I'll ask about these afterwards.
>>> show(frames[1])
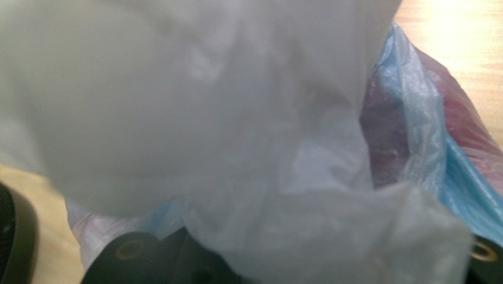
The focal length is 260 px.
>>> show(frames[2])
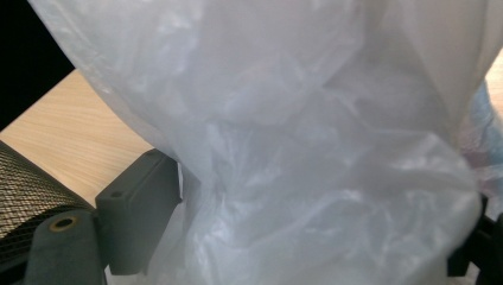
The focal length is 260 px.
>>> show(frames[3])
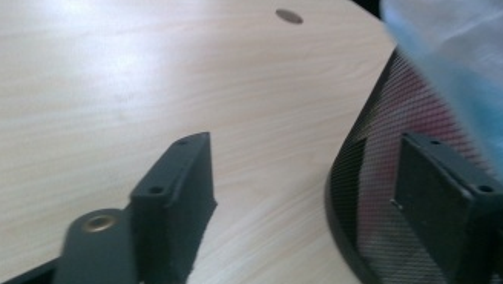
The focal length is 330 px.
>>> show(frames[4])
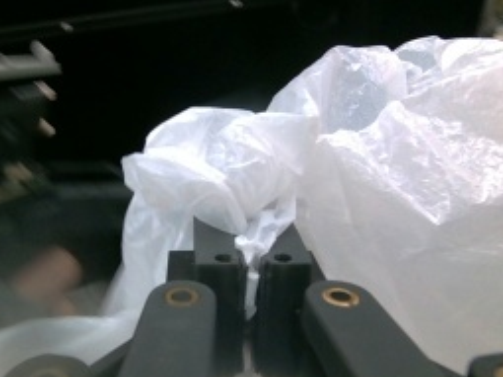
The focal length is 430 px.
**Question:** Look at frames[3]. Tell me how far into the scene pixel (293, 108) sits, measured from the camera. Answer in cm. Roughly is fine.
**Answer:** 37

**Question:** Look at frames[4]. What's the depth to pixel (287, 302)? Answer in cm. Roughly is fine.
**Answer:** 8

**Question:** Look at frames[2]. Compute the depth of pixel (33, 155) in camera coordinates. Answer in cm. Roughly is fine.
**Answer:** 38

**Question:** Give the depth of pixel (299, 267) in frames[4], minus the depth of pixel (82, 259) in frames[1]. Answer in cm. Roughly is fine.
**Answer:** -7

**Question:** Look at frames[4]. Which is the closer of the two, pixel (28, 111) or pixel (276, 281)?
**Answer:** pixel (276, 281)

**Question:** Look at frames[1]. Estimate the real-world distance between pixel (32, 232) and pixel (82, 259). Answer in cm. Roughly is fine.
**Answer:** 5

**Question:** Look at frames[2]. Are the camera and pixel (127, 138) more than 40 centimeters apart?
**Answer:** No

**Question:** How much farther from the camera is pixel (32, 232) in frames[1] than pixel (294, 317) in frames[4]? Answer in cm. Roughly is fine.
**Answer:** 9

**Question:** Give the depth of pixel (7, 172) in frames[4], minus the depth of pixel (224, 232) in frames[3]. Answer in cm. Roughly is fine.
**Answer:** -6

